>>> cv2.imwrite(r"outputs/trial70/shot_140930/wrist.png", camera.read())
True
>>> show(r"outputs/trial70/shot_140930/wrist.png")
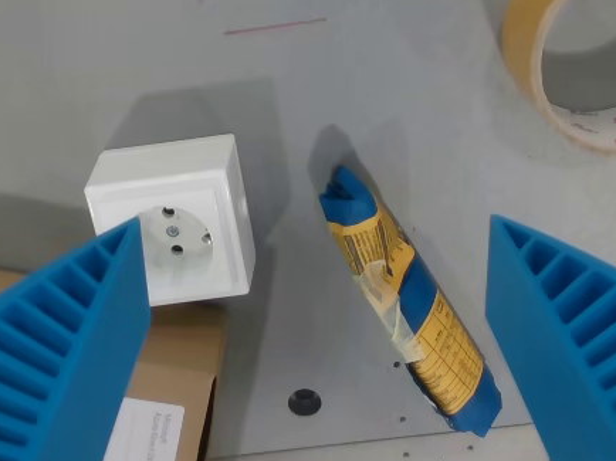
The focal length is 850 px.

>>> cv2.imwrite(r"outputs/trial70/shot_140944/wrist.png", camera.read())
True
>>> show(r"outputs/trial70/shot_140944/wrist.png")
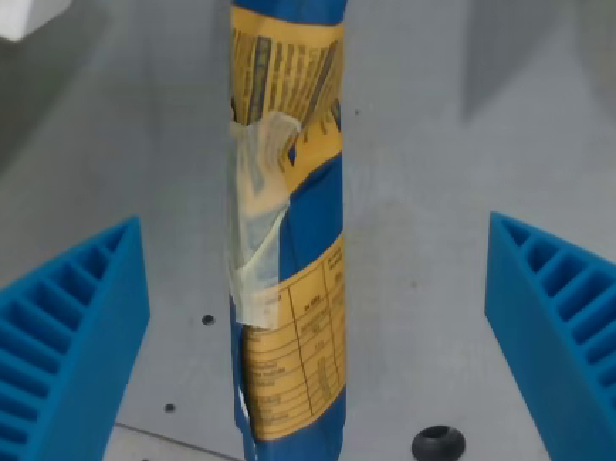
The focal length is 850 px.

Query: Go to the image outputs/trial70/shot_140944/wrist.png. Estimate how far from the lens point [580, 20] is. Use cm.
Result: Roughly 22.4 centimeters from the viewpoint.
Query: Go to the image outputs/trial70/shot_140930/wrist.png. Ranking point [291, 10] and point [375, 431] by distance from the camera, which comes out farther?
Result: It would be point [375, 431].
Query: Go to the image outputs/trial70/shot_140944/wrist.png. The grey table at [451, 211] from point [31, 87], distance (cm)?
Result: They're about 12.1 centimeters apart.
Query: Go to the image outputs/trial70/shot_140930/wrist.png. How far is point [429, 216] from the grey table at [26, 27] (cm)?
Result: ~20.4 centimeters
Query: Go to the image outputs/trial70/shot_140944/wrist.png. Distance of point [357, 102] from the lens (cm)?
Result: Maybe 23.3 centimeters.
